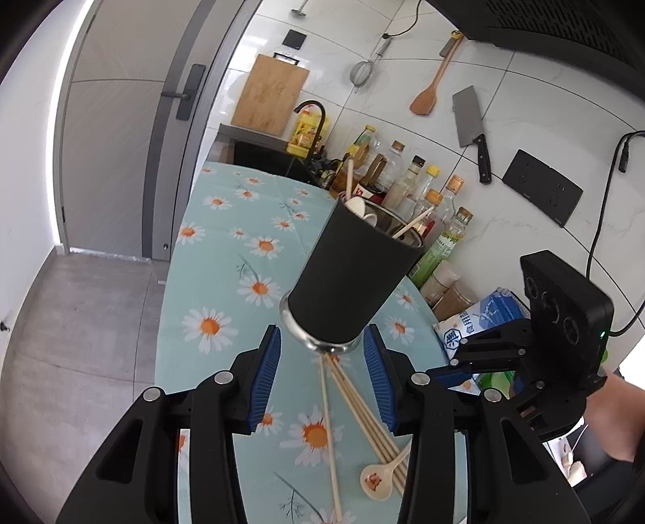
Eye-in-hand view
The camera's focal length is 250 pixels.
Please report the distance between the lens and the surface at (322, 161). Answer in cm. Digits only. 99.6
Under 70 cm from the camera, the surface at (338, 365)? Yes.
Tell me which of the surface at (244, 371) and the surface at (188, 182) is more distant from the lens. surface at (188, 182)
